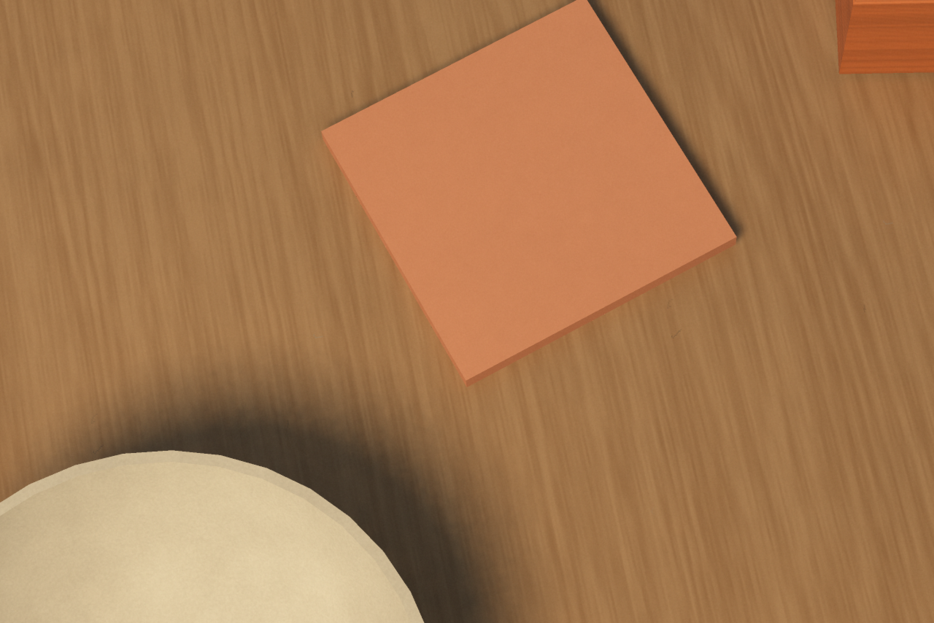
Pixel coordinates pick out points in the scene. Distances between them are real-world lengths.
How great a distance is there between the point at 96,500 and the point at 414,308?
10.6 centimetres

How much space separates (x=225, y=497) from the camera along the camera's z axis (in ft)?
2.29

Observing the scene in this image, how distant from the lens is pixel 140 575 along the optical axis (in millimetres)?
712

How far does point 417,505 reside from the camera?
2.390ft

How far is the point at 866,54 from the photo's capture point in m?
0.75

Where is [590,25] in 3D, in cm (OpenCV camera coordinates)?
(3.5, -8.0, 76.9)

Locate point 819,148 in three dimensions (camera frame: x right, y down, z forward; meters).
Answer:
(0.097, -0.045, 0.759)

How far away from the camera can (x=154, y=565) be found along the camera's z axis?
711mm

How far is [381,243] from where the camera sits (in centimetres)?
75.5

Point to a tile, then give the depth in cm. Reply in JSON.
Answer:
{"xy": [527, 190], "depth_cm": 75.2}

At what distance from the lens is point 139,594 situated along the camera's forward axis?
0.71 m

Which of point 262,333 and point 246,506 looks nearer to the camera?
point 246,506

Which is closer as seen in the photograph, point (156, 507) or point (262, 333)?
point (156, 507)

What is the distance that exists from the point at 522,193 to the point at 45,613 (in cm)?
17.2

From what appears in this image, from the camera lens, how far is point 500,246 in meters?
0.75

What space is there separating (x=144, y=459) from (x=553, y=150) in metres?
0.15

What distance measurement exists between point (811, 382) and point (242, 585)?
16.1 centimetres

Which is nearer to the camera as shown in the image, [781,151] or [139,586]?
[139,586]
